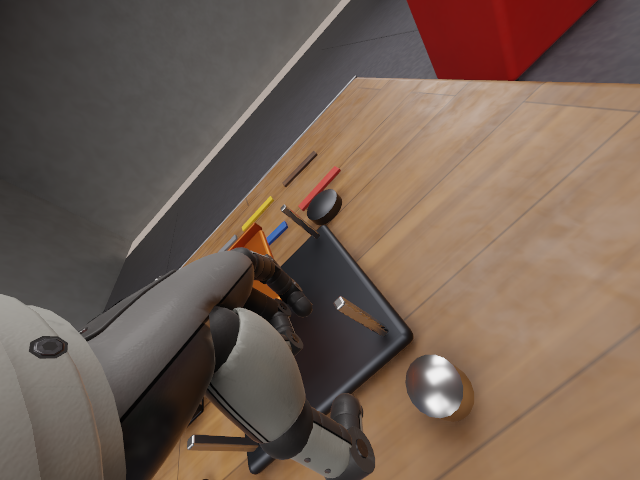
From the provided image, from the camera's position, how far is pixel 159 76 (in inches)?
229.93

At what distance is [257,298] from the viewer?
134 mm

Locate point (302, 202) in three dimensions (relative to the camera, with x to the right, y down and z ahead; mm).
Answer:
(-42, -90, 624)

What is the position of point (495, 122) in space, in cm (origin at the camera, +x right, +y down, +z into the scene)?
(26.6, -17.8, 39.4)

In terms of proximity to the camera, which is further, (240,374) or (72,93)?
(72,93)

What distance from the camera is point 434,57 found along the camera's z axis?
6.041 feet

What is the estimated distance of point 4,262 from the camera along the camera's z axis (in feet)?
15.030

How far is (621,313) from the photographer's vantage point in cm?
21.3

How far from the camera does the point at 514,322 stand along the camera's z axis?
0.834 feet

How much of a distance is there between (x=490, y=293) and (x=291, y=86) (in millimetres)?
5644

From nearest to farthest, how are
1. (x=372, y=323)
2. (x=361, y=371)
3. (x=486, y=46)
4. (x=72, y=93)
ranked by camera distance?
(x=372, y=323) → (x=361, y=371) → (x=486, y=46) → (x=72, y=93)

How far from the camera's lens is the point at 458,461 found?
0.750ft

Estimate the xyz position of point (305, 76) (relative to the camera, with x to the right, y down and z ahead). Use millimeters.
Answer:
(-263, -2967, 4713)

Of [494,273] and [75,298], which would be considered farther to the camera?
[75,298]

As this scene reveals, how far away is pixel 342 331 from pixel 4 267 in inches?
272.96

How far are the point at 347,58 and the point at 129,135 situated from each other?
18.086ft

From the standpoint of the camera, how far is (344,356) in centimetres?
32.7

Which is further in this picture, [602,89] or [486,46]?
[486,46]

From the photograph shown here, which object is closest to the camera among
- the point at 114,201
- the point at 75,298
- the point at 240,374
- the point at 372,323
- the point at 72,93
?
the point at 240,374

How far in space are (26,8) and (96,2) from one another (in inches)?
44.81

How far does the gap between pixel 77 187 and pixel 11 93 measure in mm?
2023

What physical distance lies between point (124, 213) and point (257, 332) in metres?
8.718

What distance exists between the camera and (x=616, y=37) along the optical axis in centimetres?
127.1
